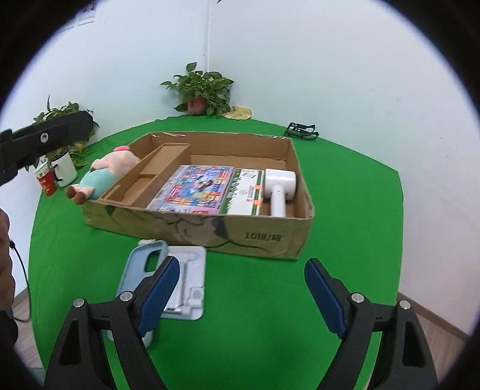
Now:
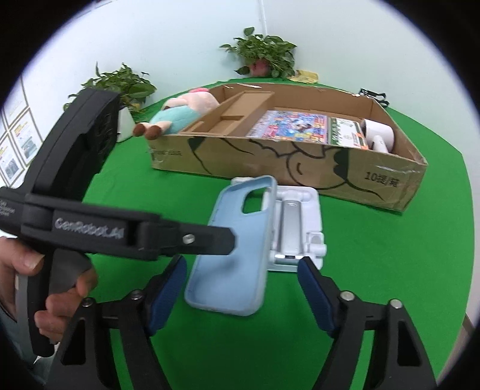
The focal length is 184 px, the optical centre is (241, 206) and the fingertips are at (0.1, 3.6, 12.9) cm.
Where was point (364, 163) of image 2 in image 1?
[240, 226]
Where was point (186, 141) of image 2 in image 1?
[104, 207]
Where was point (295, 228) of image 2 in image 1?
[178, 286]
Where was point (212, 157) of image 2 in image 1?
[124, 221]
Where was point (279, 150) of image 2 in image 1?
[168, 219]
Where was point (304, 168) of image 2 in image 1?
[191, 232]
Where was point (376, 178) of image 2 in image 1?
[256, 236]
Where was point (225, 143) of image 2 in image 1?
[129, 212]
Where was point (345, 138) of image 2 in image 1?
[239, 194]
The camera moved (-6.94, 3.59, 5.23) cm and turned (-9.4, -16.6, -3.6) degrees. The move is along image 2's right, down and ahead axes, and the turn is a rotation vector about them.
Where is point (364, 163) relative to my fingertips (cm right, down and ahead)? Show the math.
Same point in image 1: (240, 226)
Lens distortion: too large to triangulate
Depth by eye ≈ 15.8 cm
Right of the camera ≈ 13.0 cm
Down from the camera ≈ -4.5 cm
From the fingertips = (right, down, depth) - fingertips = (13.0, -4.5, 15.8) - (0.1, 3.6, 12.9) = (12.9, -8.1, 2.9) cm
Would closing now pinch that exact spot? no
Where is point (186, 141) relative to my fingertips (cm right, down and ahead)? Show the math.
Same point in image 1: (104, 207)
Lens distortion: too large to triangulate
Depth by eye ≈ 23.1 cm
Right of the camera ≈ -7.5 cm
Down from the camera ≈ -8.9 cm
From the fingertips = (right, down, depth) - fingertips = (-7.5, -8.9, 23.1) - (0.1, 3.6, 12.9) = (-7.6, -12.5, 10.2) cm
Would closing now pinch that exact spot? no
